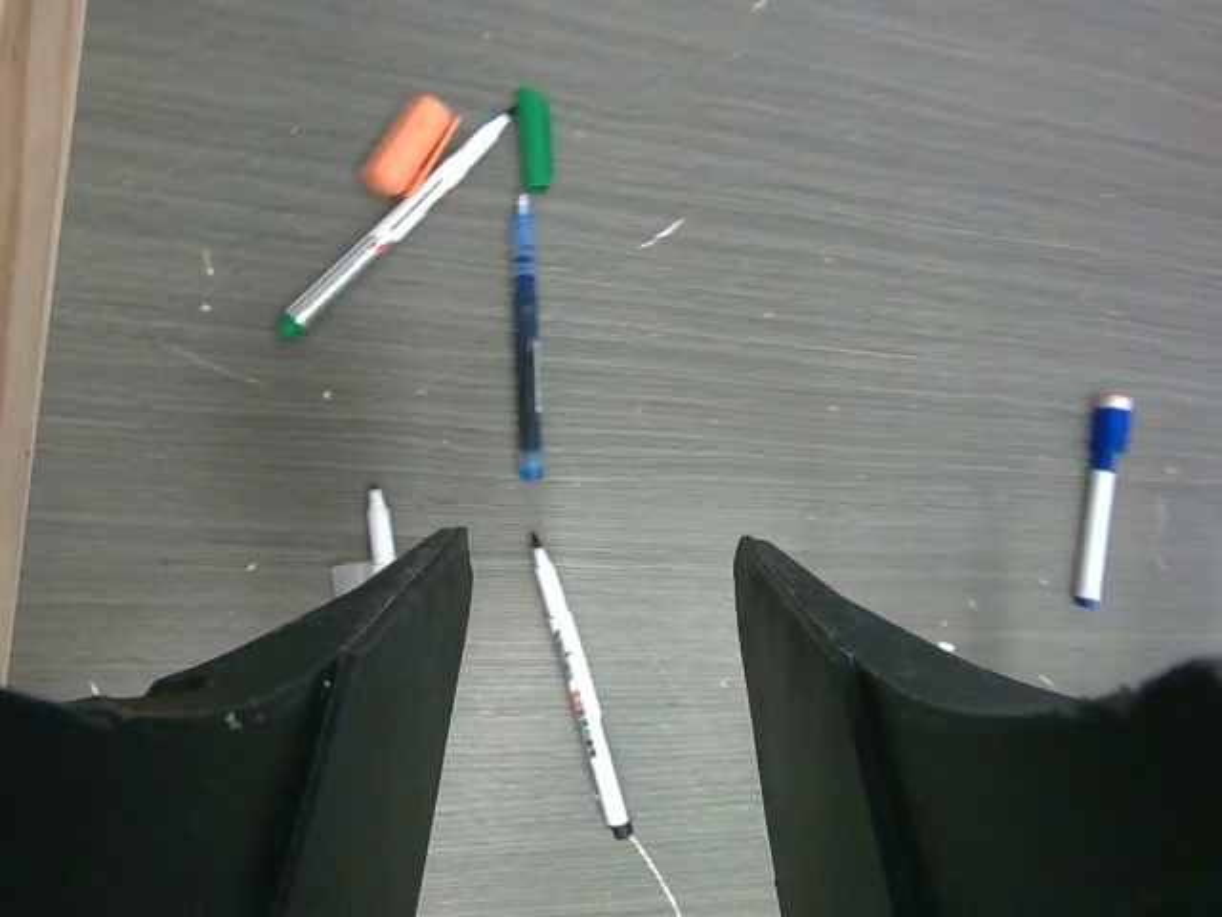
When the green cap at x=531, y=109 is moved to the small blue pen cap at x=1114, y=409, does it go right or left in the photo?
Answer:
right
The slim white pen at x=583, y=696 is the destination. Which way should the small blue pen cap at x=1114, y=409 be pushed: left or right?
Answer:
left
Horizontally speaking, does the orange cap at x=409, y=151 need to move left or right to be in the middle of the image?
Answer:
right
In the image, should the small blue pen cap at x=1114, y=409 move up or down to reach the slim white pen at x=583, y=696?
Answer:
down
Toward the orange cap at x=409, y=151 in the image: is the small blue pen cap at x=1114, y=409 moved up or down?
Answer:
up
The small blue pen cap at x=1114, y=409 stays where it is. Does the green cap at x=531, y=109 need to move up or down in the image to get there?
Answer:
down
